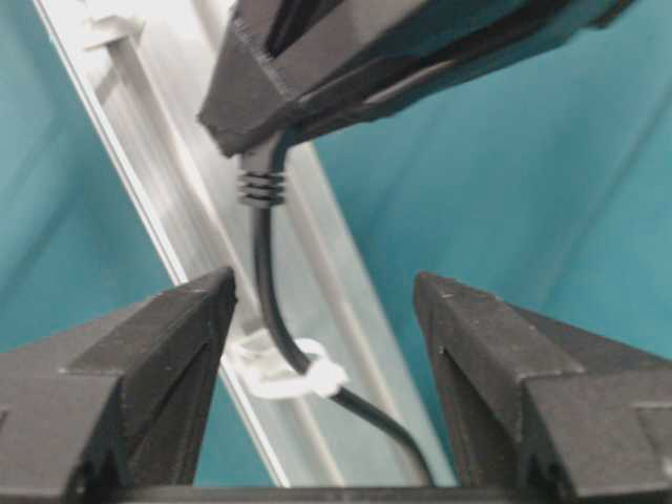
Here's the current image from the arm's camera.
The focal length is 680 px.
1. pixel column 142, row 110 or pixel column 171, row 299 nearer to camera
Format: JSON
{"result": "pixel column 171, row 299"}
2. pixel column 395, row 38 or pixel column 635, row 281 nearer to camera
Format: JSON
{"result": "pixel column 395, row 38"}
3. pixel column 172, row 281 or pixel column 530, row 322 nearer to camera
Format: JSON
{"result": "pixel column 530, row 322"}
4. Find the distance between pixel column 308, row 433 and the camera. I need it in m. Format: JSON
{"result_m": 0.256}
